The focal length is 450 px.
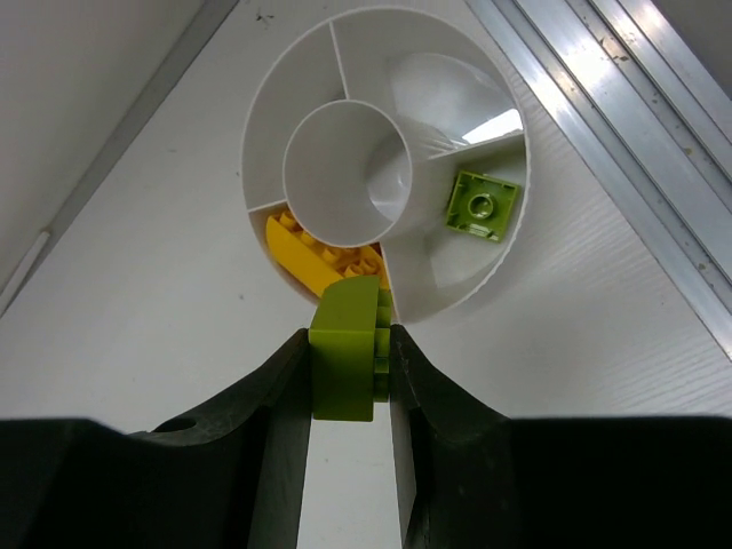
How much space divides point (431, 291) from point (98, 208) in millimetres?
343

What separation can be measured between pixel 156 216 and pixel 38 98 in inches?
4.69

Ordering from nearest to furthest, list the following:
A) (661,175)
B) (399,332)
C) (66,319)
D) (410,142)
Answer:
(399,332) → (410,142) → (661,175) → (66,319)

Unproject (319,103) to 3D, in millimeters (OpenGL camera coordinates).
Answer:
(-28, 99, -256)

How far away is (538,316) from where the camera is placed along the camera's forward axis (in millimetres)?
285

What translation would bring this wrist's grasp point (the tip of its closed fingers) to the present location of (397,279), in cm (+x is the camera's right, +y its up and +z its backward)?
(2.0, 1.8, -7.7)

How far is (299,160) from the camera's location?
0.21 m

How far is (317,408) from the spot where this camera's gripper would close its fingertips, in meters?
0.03

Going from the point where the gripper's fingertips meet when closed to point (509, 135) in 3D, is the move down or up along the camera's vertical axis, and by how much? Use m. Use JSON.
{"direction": "up", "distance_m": 0.079}

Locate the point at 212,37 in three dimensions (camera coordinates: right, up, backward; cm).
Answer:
(-12.0, 18.5, -34.4)

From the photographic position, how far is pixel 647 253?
10.08 inches

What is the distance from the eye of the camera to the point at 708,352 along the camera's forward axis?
0.829 feet

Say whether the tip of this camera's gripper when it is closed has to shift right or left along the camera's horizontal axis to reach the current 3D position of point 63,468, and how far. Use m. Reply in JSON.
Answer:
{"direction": "left", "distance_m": 0.016}

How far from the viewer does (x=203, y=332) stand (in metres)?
0.40

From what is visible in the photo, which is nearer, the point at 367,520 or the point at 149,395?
the point at 367,520

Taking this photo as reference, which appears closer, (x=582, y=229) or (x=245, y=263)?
(x=582, y=229)

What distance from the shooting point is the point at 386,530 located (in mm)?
361

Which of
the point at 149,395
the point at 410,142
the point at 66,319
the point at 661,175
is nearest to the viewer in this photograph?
the point at 410,142

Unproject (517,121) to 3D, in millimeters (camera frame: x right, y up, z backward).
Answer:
(83, 87, -250)

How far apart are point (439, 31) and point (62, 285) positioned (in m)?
0.46

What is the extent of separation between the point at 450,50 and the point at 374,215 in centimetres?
9.8

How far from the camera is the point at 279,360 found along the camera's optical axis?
0.11 metres

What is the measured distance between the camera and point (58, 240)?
0.46 m

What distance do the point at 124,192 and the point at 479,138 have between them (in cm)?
32.4

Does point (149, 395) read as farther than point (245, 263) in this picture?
Yes

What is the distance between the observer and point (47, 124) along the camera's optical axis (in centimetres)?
36.5

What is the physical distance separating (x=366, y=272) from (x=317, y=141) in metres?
0.07
